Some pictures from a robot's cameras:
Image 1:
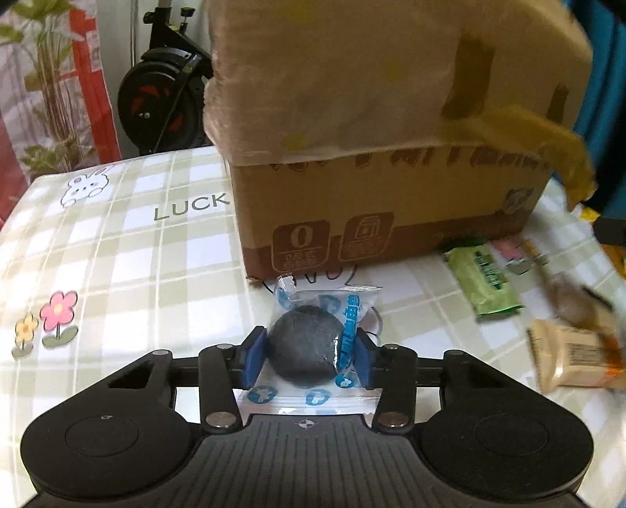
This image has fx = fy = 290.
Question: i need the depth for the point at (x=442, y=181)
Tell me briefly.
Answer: Around 173 millimetres.

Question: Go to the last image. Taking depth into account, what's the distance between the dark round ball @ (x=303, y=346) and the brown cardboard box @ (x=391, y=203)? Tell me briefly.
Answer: Approximately 102 millimetres.

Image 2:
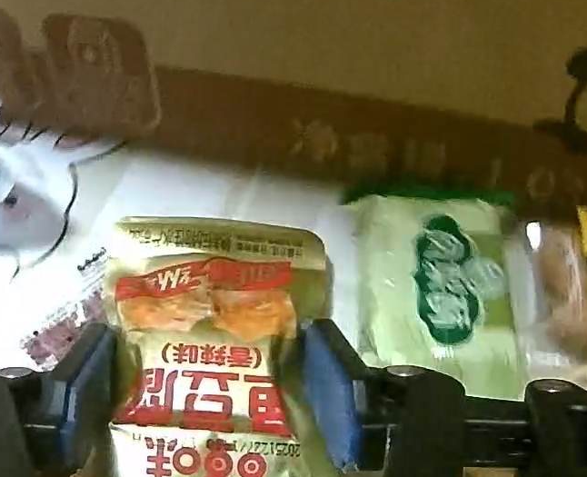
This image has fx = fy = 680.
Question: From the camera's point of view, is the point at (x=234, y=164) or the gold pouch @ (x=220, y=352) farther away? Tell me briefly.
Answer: Looks like the point at (x=234, y=164).

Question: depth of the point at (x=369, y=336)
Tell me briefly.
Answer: Estimated at 164 millimetres.

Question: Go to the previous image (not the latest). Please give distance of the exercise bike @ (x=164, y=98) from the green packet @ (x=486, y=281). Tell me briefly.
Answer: Looks like 1210 millimetres.

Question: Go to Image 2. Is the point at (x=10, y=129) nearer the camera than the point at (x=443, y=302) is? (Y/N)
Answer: N.

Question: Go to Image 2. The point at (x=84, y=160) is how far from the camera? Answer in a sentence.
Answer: It's about 221 millimetres away.

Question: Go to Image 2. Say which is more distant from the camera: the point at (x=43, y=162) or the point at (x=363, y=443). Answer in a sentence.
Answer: It's the point at (x=43, y=162).

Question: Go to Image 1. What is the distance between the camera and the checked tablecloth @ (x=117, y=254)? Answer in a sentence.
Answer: I'd say 213 millimetres.

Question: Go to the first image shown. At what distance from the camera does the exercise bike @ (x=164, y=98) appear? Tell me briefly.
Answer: Roughly 914 millimetres from the viewpoint.

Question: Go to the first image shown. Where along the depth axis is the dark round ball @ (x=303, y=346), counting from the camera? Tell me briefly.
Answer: Approximately 137 millimetres.

